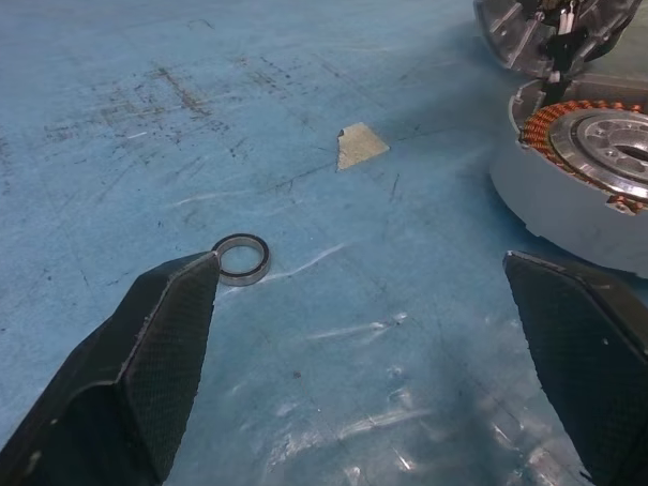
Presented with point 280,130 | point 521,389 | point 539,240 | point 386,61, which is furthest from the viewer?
point 386,61

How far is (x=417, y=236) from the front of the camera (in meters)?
0.155

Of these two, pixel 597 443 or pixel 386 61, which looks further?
pixel 386 61

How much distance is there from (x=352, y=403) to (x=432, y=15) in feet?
0.944

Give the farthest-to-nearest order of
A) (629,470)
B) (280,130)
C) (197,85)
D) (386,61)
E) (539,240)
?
1. (386,61)
2. (197,85)
3. (280,130)
4. (539,240)
5. (629,470)

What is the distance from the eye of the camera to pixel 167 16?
283mm

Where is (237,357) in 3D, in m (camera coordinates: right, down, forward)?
(-0.025, 0.033, 0.120)

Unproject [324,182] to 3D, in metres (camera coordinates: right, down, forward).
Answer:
(0.000, -0.025, 0.174)

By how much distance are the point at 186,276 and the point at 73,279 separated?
0.255 ft

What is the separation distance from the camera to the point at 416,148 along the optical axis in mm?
192

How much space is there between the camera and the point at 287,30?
273mm

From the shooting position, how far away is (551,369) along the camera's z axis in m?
0.084

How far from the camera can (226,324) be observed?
0.127m

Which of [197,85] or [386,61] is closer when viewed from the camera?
[197,85]

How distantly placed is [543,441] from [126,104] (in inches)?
8.70

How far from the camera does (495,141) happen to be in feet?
0.652

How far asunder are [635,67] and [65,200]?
12.53 inches

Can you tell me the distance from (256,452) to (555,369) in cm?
7.0

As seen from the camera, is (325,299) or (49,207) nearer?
(325,299)

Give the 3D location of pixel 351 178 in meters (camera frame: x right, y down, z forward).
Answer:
(0.012, -0.027, 0.177)

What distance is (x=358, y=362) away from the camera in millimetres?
120

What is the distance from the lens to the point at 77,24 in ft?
0.899

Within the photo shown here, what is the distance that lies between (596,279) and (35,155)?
0.208 meters
